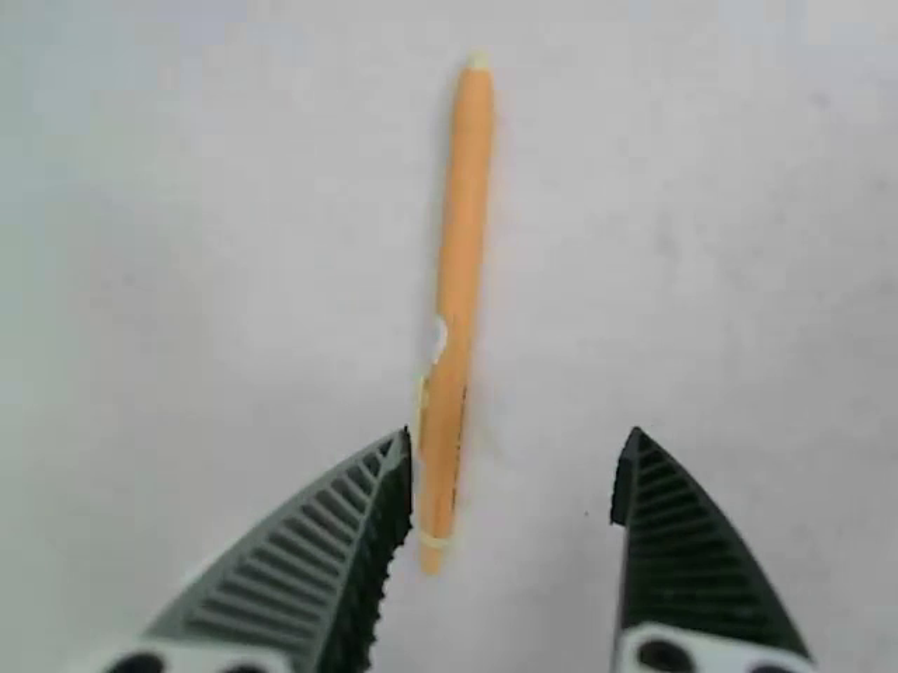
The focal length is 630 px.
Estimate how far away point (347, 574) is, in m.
0.091
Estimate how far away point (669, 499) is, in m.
0.105
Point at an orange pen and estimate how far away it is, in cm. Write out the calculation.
Pixel: (458, 267)
Edges: (424, 570), (480, 57)
Span in the image = sqrt((480 - 424)^2 + (570 - 57)^2) = 516 px
Physical span: about 15.1 cm
Depth = focal length * physical span / span in the image = 630 * 15.1 / 516 = 18.4 cm
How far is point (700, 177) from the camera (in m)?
0.164
